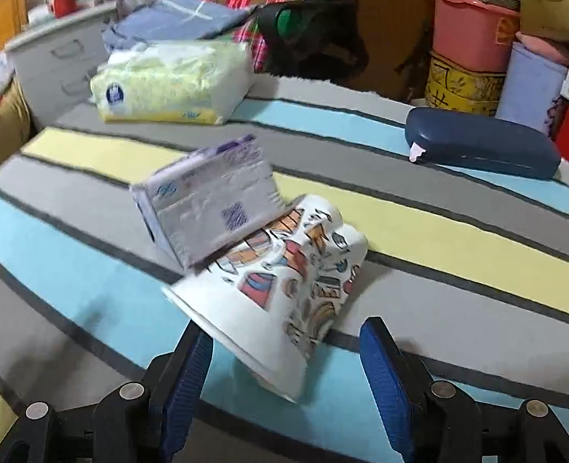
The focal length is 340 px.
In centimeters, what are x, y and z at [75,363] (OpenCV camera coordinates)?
(-10.4, 6.4, 13.3)

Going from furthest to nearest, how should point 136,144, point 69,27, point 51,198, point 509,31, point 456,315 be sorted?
1. point 69,27
2. point 509,31
3. point 136,144
4. point 51,198
5. point 456,315

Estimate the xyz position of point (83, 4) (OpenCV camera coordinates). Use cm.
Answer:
(-67.8, -78.1, 79.2)

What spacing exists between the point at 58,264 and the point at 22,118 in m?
1.00

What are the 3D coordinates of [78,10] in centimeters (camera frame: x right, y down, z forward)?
(-66.9, -73.2, 77.0)

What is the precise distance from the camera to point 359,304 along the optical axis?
0.527 ft

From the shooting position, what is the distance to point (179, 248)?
128 mm

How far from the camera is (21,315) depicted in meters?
0.15

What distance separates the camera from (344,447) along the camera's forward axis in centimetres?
11.3

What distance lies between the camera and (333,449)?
0.11m

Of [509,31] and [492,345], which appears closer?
[492,345]

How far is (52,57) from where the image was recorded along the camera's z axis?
762 mm

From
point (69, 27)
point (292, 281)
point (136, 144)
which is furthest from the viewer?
point (69, 27)

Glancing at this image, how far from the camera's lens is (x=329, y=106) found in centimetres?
30.2

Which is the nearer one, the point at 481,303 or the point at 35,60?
the point at 481,303

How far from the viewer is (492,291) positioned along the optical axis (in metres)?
0.16

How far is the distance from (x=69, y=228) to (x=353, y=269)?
0.608 ft

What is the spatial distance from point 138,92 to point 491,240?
31.0 cm

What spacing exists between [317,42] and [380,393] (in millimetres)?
745

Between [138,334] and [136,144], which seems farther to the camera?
[136,144]

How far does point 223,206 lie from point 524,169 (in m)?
0.26

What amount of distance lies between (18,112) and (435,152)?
113.3cm

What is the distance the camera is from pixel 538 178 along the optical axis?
240mm
